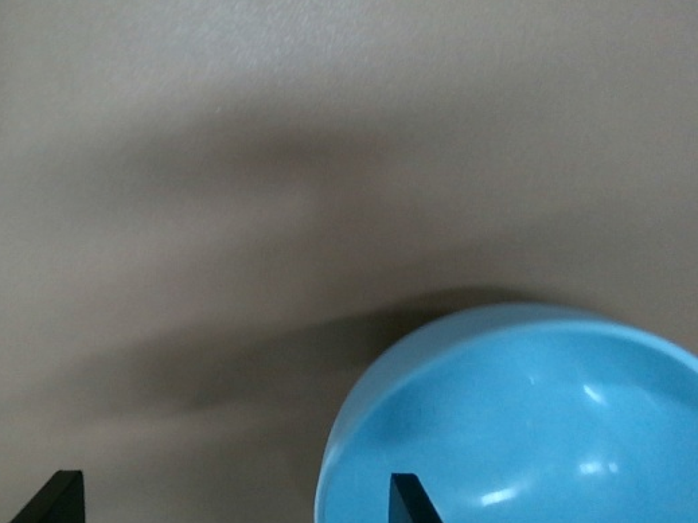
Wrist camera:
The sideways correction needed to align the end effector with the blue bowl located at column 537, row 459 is twelve centimetres to the right.
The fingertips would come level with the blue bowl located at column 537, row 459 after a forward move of four centimetres.
